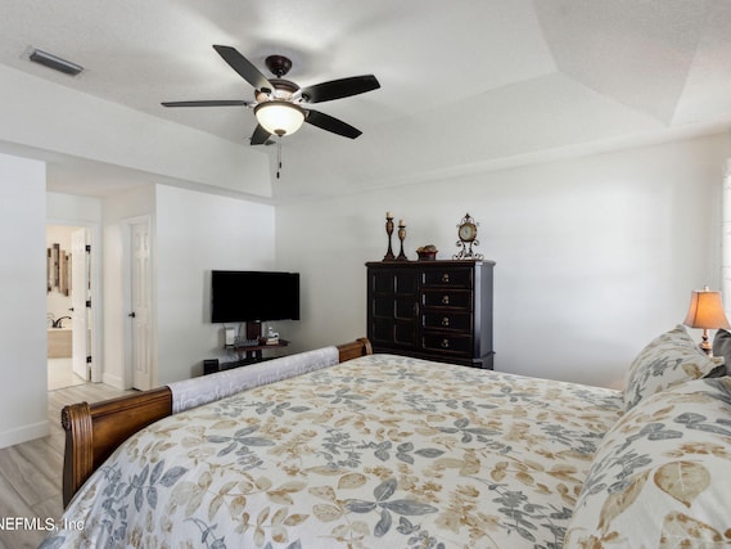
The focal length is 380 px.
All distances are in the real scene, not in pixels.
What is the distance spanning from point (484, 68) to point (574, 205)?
5.12 feet

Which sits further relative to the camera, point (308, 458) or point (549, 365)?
point (549, 365)

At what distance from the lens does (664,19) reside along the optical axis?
6.44ft

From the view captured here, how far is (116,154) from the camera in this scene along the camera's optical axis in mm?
3302

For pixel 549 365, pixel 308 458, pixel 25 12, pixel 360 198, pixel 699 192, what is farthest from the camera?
pixel 360 198

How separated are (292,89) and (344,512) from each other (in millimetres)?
2313

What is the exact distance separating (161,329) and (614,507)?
4421 mm

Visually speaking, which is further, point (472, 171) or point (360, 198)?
point (360, 198)

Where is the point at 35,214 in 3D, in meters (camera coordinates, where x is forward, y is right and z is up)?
(3.29, -2.92, 0.53)

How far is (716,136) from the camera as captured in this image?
117 inches

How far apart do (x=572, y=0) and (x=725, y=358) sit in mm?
1790

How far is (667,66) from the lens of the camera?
227 centimetres

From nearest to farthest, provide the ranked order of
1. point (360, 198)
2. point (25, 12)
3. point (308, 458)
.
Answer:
point (308, 458) < point (25, 12) < point (360, 198)

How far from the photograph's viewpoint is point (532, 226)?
12.0 feet

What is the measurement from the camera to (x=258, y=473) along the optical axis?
43.7 inches

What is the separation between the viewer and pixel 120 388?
459 cm

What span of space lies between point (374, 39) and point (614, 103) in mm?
1787

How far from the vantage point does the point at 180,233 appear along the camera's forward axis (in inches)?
172

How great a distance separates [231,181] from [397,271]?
221 cm

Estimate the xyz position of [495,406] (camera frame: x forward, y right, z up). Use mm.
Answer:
(1706, 570, -583)

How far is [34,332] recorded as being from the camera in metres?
3.30

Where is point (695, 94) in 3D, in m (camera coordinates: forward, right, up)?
(2.44, 2.05, 1.12)
